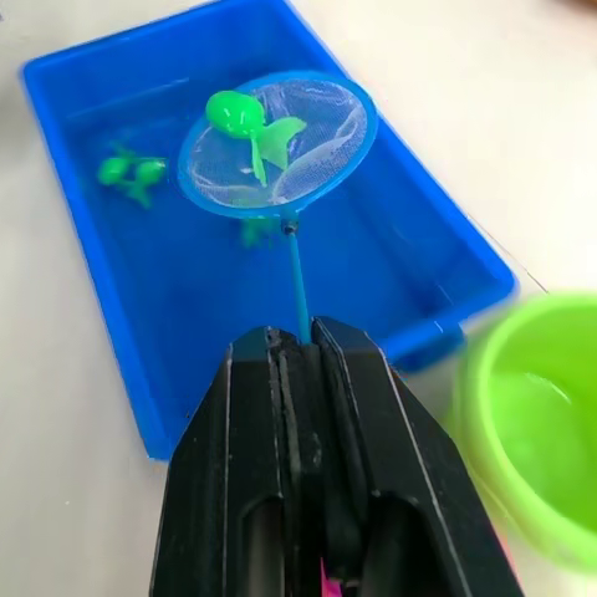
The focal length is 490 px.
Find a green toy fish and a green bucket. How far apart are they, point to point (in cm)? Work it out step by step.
Green toy fish: at (234, 112), depth ~ 18.6 cm
Green bucket: at (557, 423), depth ~ 24.3 cm
Offset across the image ~ 20.9 cm
Depth offset = 24.3 - 18.6 = 5.7 cm
Straight-line distance = sqrt(offset across the image**2 + depth offset**2) = sqrt(20.9**2 + 5.7**2) = 21.7 cm
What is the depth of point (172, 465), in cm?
6.2
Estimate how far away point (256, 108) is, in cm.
18.8
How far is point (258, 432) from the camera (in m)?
0.061
